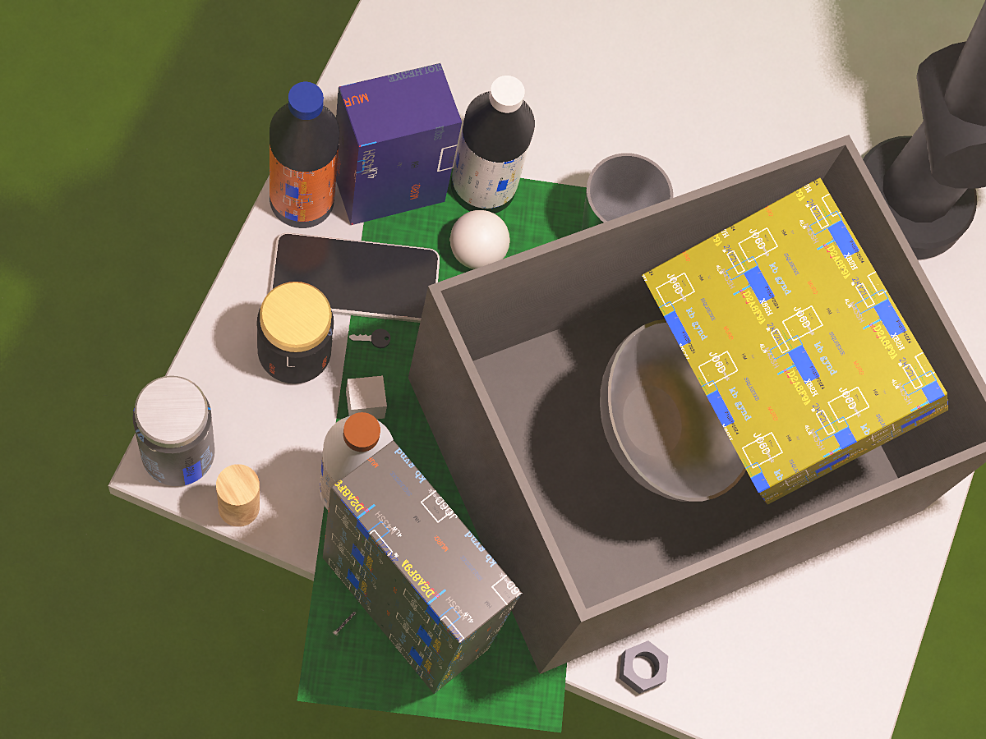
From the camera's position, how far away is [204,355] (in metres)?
1.601

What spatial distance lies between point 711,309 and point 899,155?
358 millimetres

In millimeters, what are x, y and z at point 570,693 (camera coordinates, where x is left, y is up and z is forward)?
(-98, -409, 2185)

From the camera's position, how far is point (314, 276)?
163.2cm

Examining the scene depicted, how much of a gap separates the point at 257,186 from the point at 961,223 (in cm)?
103.7

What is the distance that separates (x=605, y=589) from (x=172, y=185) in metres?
1.060

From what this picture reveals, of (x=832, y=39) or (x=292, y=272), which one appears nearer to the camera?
(x=292, y=272)

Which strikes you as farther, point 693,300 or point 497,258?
point 497,258

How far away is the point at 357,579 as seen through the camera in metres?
1.480

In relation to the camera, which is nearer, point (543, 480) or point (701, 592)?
point (701, 592)

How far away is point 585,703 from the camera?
218.3cm

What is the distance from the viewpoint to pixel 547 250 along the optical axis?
1.436 metres

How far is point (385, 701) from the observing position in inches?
59.47

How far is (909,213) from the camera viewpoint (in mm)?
1691

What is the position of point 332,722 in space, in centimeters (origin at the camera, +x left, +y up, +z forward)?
(19.8, -43.5, 213.7)

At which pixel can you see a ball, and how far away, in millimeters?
(479, 239), 1615 millimeters

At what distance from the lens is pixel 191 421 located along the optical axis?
1449 mm

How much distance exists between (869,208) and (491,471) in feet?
1.327
